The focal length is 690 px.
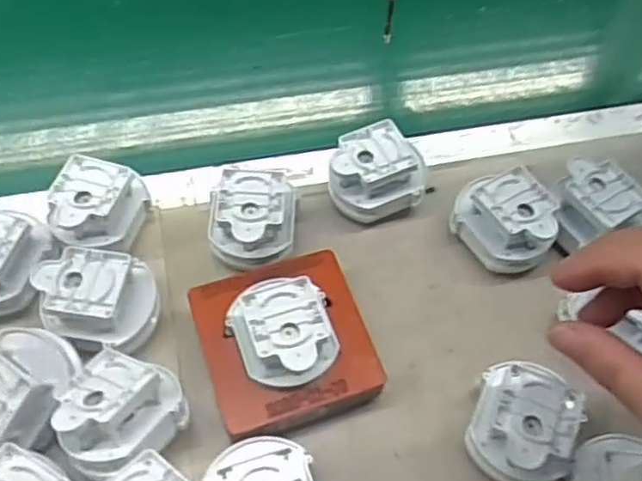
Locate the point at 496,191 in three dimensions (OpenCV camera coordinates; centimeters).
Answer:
(11.7, -3.2, 45.9)

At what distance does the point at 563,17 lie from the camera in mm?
616

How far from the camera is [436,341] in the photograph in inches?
17.71

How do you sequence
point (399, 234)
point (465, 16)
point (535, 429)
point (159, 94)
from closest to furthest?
point (535, 429) → point (399, 234) → point (465, 16) → point (159, 94)

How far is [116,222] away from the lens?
461 millimetres

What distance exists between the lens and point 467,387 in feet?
1.428

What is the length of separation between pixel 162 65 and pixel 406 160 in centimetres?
40.6

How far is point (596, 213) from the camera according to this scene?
447mm

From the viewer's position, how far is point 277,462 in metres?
0.366

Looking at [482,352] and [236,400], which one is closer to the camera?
[236,400]

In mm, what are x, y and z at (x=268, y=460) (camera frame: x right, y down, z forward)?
(-28, 117, 366)

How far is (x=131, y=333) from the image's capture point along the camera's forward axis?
0.428 m

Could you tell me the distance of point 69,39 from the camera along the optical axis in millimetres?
773

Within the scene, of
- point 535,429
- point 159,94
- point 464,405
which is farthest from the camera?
point 159,94

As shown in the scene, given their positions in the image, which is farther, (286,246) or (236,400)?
(286,246)

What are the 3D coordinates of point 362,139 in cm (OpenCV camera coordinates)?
(2.9, -7.0, 48.0)

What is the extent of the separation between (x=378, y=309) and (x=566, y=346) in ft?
0.557

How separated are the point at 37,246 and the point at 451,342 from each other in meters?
0.277

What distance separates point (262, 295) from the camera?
0.406 m

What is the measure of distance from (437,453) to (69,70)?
24.78 inches

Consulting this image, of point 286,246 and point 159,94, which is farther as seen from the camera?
point 159,94

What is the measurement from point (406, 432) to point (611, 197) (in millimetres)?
205

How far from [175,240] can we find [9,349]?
134 millimetres
